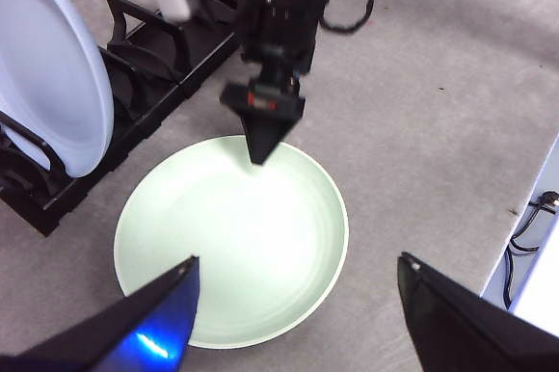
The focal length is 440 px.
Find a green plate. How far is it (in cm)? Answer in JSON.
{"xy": [265, 227], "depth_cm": 40.3}
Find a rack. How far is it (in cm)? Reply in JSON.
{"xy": [160, 62], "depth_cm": 48.9}
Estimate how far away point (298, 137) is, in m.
0.462
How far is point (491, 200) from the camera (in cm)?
41.8
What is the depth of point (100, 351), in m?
0.079
